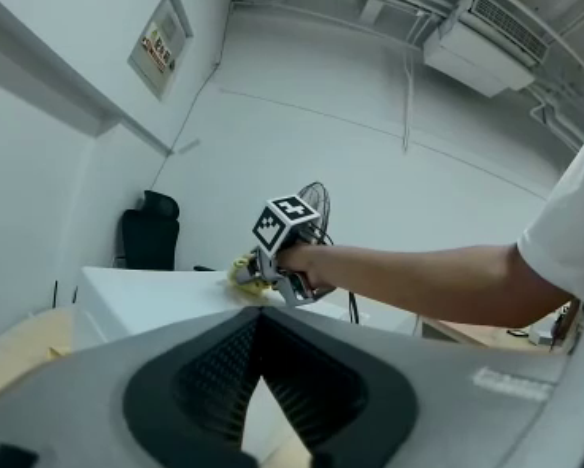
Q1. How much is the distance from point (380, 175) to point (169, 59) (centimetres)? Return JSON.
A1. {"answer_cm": 177.3}

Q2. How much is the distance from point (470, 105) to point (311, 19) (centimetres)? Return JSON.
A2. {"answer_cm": 184.0}

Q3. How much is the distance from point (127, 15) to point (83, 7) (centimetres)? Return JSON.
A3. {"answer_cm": 26.5}

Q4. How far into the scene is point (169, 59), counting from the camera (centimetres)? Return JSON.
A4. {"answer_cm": 109.4}

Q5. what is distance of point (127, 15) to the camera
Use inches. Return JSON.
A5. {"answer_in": 23.7}

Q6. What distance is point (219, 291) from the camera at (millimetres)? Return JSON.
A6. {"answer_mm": 439}

